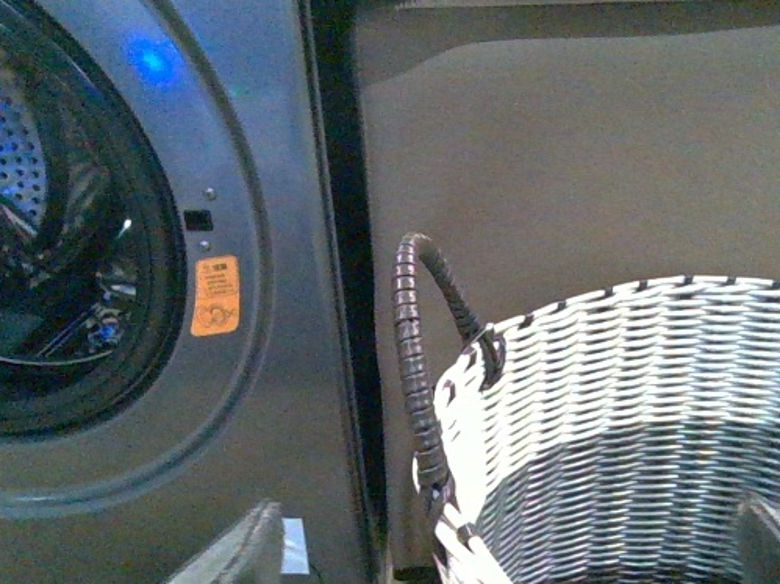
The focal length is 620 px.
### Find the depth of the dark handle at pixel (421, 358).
0.220 m

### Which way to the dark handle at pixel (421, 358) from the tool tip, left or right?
Left

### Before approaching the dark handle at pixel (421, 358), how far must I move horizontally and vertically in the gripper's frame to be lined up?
0.017 m to the left / 0.036 m down

